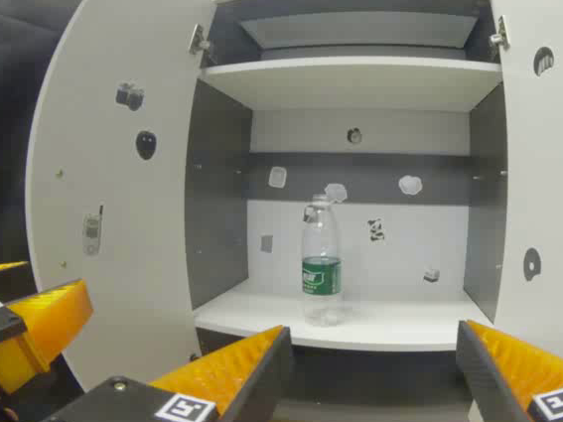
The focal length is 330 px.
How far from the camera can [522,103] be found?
288 mm

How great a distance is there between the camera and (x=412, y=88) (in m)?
0.498

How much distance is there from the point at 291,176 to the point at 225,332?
0.411 metres

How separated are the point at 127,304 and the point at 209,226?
0.829 ft

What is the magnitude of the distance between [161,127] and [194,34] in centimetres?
18.0

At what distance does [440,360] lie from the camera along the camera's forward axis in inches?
23.32

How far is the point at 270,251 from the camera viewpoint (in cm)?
74.1

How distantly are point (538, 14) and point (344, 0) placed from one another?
1.128ft

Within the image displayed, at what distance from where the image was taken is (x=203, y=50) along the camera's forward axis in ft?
1.496

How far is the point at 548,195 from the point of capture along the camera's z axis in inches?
9.53

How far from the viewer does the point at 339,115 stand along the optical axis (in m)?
0.682

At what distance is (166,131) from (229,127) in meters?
0.235

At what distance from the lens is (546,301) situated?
22.9 centimetres

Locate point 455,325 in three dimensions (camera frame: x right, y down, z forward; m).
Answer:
(0.261, 0.213, 0.418)

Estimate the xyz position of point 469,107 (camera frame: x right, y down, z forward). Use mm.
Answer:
(390, -255, 558)

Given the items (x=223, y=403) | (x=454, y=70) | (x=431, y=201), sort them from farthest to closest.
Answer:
(x=431, y=201) → (x=454, y=70) → (x=223, y=403)

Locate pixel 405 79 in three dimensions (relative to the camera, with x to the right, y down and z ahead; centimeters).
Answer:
(19.5, -25.0, 45.8)

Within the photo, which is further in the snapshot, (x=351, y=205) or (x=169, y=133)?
(x=351, y=205)

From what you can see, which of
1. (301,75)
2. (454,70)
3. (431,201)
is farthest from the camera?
(431,201)

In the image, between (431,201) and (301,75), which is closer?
(301,75)

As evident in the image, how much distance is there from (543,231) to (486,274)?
0.839 ft

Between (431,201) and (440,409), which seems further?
(431,201)

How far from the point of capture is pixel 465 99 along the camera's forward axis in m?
0.511
